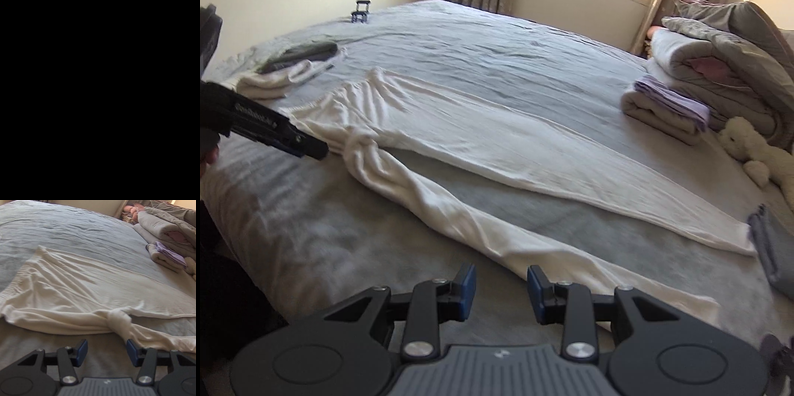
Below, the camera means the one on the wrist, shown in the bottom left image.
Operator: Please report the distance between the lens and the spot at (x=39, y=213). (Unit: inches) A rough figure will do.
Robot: 27 in
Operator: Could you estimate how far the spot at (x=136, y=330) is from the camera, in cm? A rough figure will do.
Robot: 19 cm
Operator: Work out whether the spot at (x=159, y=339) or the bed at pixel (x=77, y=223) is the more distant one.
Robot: the bed at pixel (x=77, y=223)
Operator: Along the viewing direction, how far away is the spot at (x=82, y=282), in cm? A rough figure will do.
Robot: 26 cm
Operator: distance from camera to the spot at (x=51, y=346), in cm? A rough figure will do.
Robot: 16 cm
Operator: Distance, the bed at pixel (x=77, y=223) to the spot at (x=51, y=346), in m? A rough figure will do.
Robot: 0.69 m
